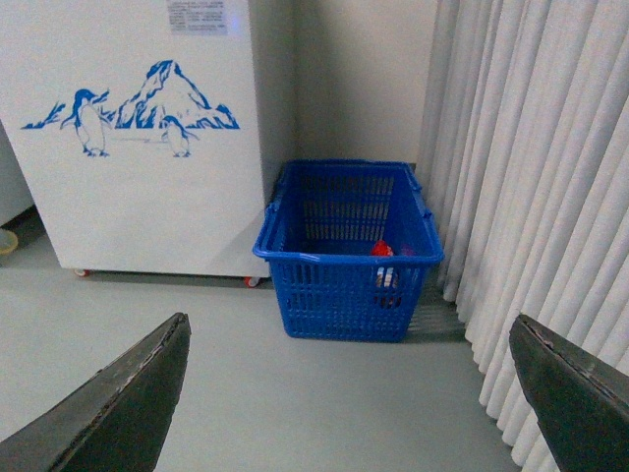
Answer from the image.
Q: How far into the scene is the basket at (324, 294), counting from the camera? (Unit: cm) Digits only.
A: 77.7
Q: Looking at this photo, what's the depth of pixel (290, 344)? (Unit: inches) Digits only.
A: 32.9
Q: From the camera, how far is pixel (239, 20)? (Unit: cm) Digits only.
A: 65.7
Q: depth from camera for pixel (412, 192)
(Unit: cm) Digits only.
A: 86.4
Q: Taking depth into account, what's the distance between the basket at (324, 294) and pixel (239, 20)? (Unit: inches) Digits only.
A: 20.3
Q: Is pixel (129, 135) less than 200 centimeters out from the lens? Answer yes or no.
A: Yes
